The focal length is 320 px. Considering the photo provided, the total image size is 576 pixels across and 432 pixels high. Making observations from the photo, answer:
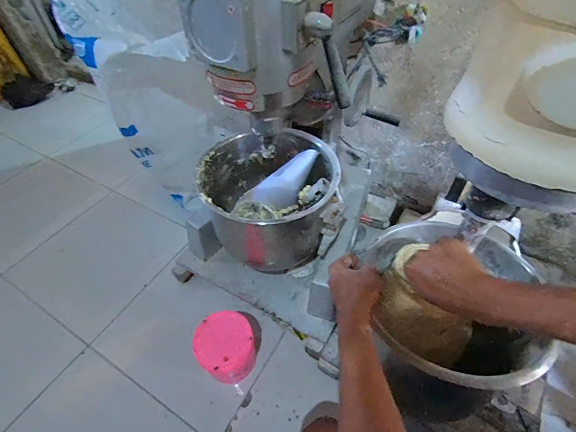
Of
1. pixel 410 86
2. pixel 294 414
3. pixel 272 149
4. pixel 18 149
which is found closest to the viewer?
pixel 272 149

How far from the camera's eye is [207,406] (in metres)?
0.706

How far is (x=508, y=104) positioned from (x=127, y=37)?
0.695 metres

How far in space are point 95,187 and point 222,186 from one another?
2.218 ft

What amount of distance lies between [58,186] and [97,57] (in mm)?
756

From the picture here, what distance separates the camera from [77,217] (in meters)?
1.127

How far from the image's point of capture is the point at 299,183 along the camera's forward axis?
0.697 meters

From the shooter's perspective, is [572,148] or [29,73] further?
[29,73]

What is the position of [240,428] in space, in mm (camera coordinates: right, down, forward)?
(-99, 441, 674)

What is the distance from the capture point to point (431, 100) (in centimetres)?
77.0

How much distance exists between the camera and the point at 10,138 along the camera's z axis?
1.526m

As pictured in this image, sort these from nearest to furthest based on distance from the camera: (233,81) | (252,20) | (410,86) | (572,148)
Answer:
(572,148) → (252,20) → (233,81) → (410,86)

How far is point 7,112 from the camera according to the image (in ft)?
5.568

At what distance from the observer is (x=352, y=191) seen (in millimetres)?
841

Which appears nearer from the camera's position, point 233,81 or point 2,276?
point 233,81

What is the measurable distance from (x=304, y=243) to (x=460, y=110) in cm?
43.0

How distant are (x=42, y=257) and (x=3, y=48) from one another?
4.362 feet

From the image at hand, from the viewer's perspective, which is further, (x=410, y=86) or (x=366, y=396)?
(x=410, y=86)

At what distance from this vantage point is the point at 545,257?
864mm

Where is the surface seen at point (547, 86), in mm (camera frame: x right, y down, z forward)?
(191, -96, 239)

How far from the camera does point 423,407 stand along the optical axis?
65.3 cm

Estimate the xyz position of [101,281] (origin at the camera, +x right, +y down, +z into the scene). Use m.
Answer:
(-0.607, 0.212, 1.060)

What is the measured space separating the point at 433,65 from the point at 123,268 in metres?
1.097
